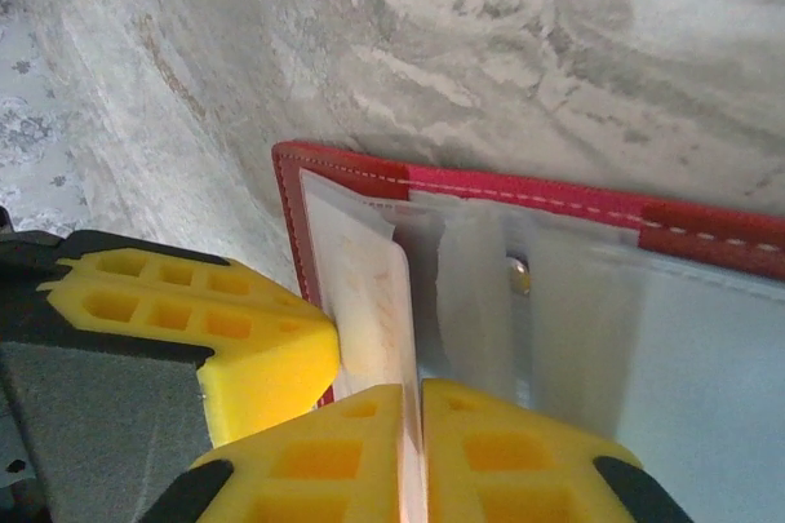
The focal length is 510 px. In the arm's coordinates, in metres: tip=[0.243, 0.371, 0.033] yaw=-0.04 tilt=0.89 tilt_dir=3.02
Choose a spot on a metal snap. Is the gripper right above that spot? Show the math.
Metal snap: pixel (519, 275)
Going straight down, the gripper lands at: (451, 381)
Error right in the image ≈ 0.014 m
Error up in the image ≈ 0.029 m
Image right, in the arm's axes = (cos(yaw), sin(yaw)) = (cos(-0.04), sin(-0.04)) = (0.999, -0.040)
Image up, in the arm's axes = (-sin(yaw), cos(yaw)) = (0.040, 0.999)
Move = error right × image right + error up × image up = 0.014 × (0.999, -0.040) + 0.029 × (0.040, 0.999) = (0.015, 0.028) m
New position = tip + move = (0.243, 0.371) + (0.015, 0.028) = (0.258, 0.399) m
Length of the move = √(0.015² + 0.028²) = 0.032 m
Lined up (within 0.02 m)? 0.032 ≥ 0.02, so no
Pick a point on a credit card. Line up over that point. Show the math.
Credit card: pixel (380, 291)
Going straight down, the gripper lands at: (451, 381)
Error right in the image ≈ -0.016 m
Error up in the image ≈ 0.015 m
Image right, in the arm's axes = (cos(yaw), sin(yaw)) = (cos(-0.04), sin(-0.04)) = (0.999, -0.040)
Image up, in the arm's axes = (-sin(yaw), cos(yaw)) = (0.040, 0.999)
Move = error right × image right + error up × image up = -0.016 × (0.999, -0.040) + 0.015 × (0.040, 0.999) = (-0.015, 0.016) m
New position = tip + move = (0.243, 0.371) + (-0.015, 0.016) = (0.228, 0.387) m
Length of the move = √((-0.015)² + 0.016²) = 0.022 m
Already lined up (within 0.02 m)? 0.022 ≥ 0.02, so no
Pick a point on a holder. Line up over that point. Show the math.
Holder: pixel (341, 168)
Going straight down, the gripper lands at: (451, 381)
Error right in the image ≈ -0.036 m
Error up in the image ≈ 0.036 m
Image right, in the arm's axes = (cos(yaw), sin(yaw)) = (cos(-0.04), sin(-0.04)) = (0.999, -0.040)
Image up, in the arm's axes = (-sin(yaw), cos(yaw)) = (0.040, 0.999)
Move = error right × image right + error up × image up = -0.036 × (0.999, -0.040) + 0.036 × (0.040, 0.999) = (-0.035, 0.037) m
New position = tip + move = (0.243, 0.371) + (-0.035, 0.037) = (0.208, 0.408) m
Length of the move = √((-0.035)² + 0.037²) = 0.051 m
Already lined up (within 0.02 m)? 0.051 ≥ 0.02, so no
